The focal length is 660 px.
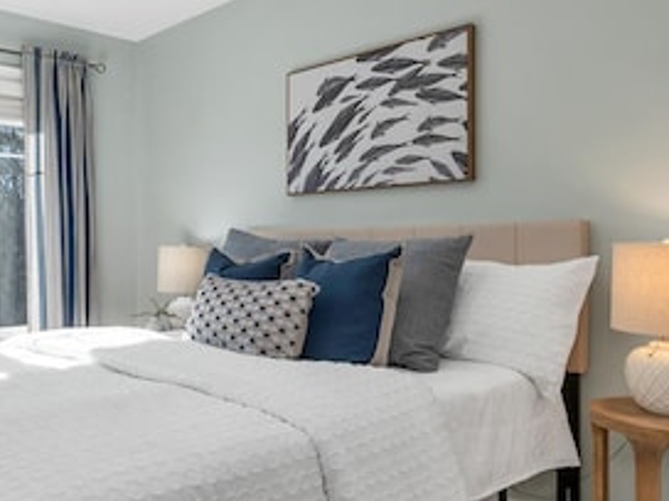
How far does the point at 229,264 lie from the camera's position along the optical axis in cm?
281

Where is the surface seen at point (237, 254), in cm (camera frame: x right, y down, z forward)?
(-45, 2, 296)

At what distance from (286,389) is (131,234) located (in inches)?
108

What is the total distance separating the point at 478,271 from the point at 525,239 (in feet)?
0.71

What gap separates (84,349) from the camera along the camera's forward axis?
7.36ft

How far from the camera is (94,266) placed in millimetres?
3799

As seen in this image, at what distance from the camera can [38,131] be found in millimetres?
3545

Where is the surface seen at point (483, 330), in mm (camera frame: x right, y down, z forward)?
(462, 270, 2443)

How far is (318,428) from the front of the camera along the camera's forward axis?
154 cm

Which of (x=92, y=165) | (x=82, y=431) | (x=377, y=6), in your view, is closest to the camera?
(x=82, y=431)

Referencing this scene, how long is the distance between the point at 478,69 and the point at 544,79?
25 centimetres

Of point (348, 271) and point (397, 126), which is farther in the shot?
point (397, 126)

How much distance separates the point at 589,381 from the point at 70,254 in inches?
104

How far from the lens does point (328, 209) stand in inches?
128

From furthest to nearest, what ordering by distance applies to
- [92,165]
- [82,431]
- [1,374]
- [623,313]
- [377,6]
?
[92,165], [377,6], [623,313], [1,374], [82,431]

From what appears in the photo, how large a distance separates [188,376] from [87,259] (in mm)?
2214

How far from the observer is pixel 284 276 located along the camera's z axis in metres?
2.64

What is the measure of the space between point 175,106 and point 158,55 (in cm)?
40

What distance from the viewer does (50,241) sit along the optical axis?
11.7 ft

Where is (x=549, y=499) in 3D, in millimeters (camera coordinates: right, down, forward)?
(722, 898, 2666)

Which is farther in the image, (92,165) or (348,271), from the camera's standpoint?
(92,165)

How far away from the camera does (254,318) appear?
7.49 feet

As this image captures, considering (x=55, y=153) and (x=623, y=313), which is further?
(x=55, y=153)
